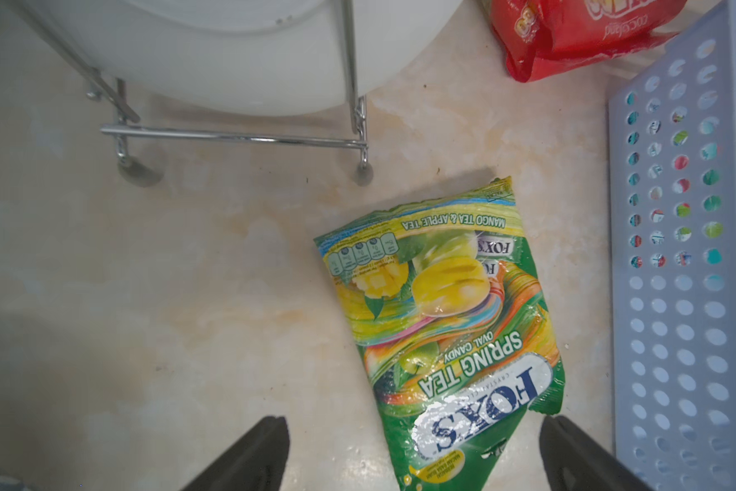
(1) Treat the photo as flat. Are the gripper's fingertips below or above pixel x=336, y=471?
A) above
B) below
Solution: A
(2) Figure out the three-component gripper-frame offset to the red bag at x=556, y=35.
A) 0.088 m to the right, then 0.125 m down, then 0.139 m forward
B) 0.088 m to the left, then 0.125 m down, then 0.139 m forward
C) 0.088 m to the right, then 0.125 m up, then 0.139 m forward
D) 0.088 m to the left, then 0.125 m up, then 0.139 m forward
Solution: C
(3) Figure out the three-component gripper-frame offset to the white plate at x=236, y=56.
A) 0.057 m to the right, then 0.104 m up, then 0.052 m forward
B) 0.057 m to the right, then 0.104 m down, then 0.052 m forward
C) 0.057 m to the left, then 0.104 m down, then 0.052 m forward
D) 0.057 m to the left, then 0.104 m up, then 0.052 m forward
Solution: D
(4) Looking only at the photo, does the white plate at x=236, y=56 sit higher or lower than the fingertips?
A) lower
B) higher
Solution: B
